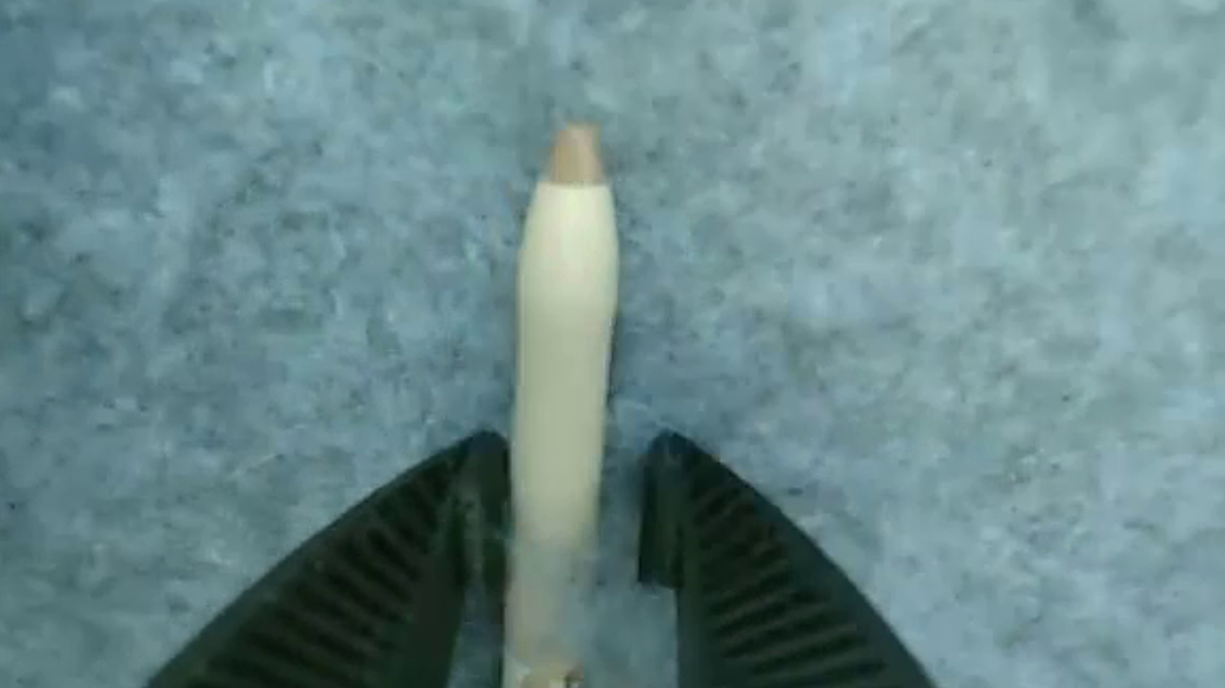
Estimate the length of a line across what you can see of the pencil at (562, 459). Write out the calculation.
Physical size: about 1.1 cm
Endpoints: (510, 457), (601, 462)
Size in pixels = sqrt((601 - 510)^2 + (462 - 457)^2) = 91 px
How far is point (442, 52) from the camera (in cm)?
10.0
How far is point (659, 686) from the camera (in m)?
0.14
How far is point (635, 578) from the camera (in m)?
0.12
